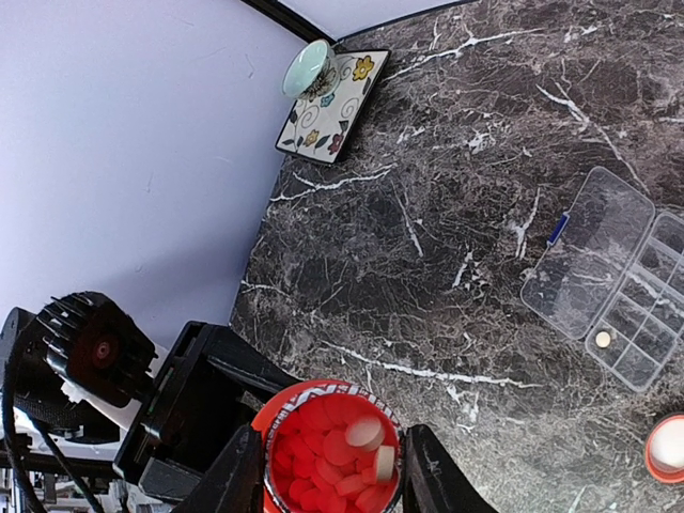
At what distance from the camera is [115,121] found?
0.521 meters

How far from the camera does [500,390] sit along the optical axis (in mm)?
285

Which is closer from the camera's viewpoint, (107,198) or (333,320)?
(333,320)

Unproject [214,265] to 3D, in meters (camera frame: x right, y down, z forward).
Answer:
(-0.230, 0.016, 0.692)

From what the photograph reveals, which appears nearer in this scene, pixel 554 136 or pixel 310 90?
pixel 554 136

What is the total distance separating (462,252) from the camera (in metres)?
0.352

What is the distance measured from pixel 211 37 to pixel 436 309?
61.8 centimetres

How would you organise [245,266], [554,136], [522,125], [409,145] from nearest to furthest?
[554,136], [522,125], [409,145], [245,266]

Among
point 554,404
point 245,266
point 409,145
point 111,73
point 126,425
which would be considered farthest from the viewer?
point 245,266

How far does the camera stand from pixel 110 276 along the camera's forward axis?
56.9 centimetres

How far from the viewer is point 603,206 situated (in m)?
0.253

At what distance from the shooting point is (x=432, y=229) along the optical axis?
387 millimetres

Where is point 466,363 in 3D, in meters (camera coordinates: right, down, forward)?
(0.126, 0.099, 0.317)

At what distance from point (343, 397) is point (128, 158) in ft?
2.010

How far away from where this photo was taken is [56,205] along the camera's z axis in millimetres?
488

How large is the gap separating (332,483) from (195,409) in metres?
0.112

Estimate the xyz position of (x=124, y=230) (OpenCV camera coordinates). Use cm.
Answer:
(-36.4, -4.8, 57.1)

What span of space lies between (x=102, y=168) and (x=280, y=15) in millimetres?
458

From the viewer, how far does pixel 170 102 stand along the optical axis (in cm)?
57.2

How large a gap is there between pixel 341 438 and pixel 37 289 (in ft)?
2.113

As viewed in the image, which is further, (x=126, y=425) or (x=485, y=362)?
(x=485, y=362)

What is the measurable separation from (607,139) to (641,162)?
0.041m

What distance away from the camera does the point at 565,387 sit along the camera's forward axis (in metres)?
0.243
